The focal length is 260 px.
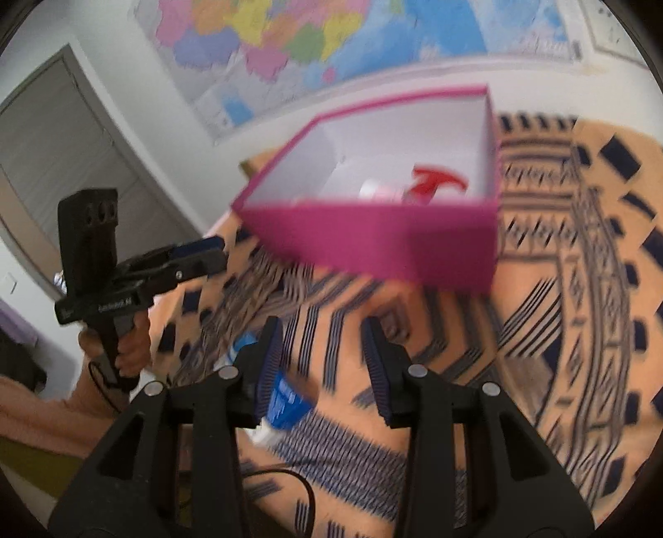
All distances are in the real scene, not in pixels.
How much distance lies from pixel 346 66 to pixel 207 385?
0.450 meters

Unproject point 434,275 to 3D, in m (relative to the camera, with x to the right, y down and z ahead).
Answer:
(0.094, 0.011, 0.200)

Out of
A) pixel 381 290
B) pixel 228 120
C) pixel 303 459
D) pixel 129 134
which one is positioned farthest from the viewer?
pixel 129 134

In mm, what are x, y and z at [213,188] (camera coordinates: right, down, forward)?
(-451, -303, 950)

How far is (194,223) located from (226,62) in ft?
3.510

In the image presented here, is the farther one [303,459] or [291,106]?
[291,106]

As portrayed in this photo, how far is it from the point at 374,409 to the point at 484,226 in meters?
0.153

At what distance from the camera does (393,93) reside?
0.332m

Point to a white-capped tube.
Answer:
[375, 191]

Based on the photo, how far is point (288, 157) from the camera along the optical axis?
0.354 metres

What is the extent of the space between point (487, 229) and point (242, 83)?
57.2cm

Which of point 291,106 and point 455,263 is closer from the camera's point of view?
point 455,263

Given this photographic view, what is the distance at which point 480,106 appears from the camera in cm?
23.4

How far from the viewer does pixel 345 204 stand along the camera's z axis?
18.2 centimetres

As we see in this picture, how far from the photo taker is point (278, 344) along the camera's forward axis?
101mm

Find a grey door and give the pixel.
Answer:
[62,145]

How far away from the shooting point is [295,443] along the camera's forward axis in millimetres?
177

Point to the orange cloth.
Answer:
[580, 290]

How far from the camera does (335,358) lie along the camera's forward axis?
217 millimetres

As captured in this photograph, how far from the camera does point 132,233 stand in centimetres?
105.0
